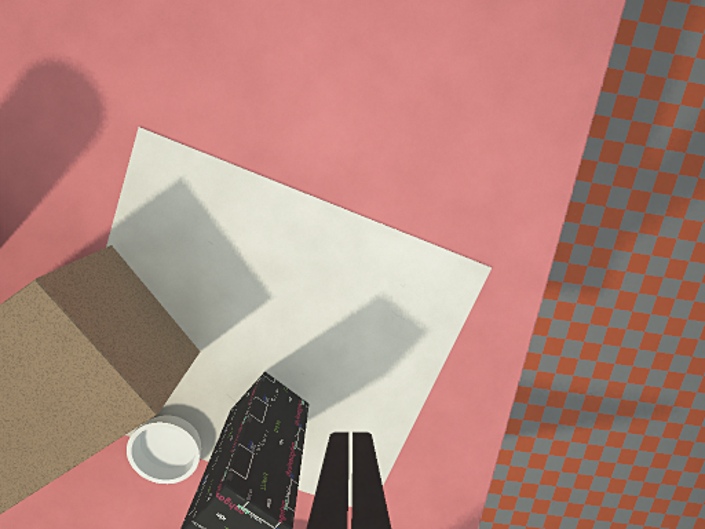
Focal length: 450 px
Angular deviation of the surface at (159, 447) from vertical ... 90°
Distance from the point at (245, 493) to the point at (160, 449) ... 6.3 inches
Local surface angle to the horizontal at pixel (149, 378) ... 90°
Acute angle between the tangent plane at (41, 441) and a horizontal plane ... 0°
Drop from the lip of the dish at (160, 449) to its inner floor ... 0.4 inches
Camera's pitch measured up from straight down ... 15°
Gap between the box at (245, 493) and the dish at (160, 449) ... 1.2 inches
